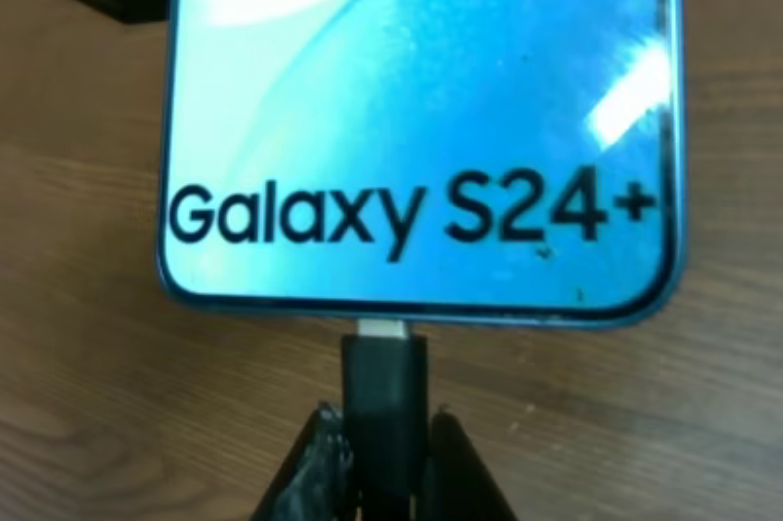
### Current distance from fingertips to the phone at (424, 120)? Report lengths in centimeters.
About 4.9 cm.

